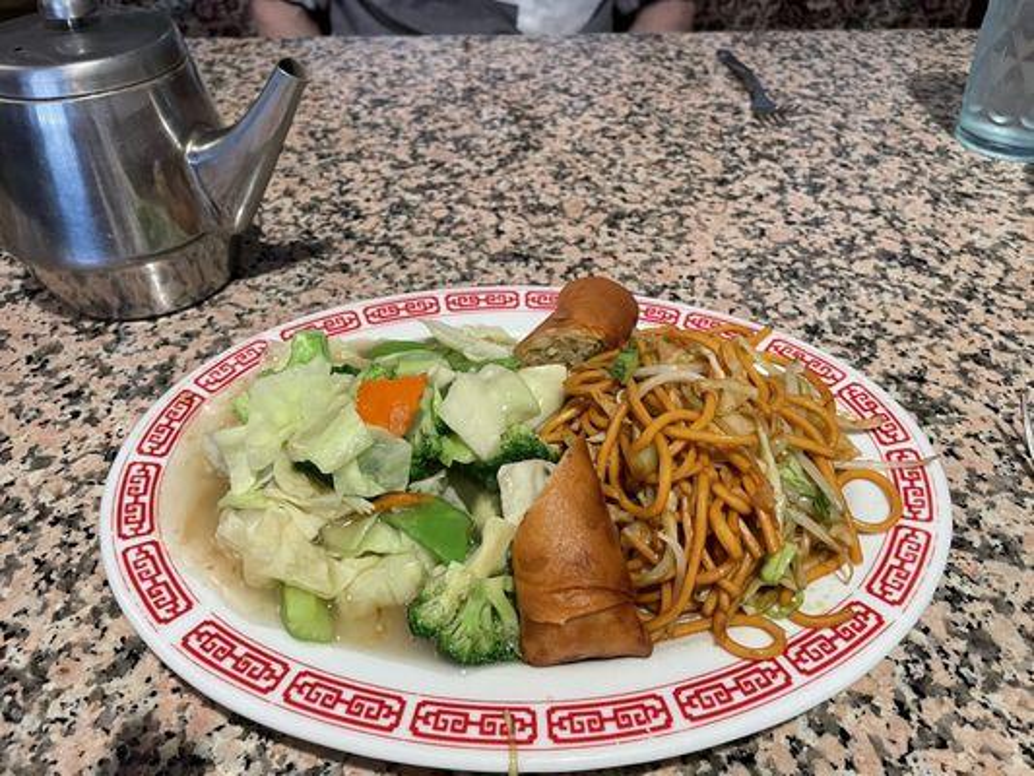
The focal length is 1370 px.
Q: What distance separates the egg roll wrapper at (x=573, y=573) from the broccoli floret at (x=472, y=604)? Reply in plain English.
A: Between the egg roll wrapper at (x=573, y=573) and the broccoli floret at (x=472, y=604), the distance is 38 millimeters.
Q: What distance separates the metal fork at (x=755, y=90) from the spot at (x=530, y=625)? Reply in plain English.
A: Between the metal fork at (x=755, y=90) and the spot at (x=530, y=625), the distance is 559 millimeters.
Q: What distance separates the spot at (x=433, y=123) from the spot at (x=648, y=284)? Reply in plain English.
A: Between the spot at (x=433, y=123) and the spot at (x=648, y=284), the distance is 259 millimeters.
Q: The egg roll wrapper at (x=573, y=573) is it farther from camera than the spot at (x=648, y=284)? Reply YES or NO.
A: NO
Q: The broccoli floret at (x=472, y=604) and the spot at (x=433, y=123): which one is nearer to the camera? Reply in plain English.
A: Of the broccoli floret at (x=472, y=604) and the spot at (x=433, y=123), the one in front from the camera's view is the broccoli floret at (x=472, y=604).
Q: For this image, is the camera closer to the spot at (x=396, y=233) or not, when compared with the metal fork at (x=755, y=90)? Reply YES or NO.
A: YES
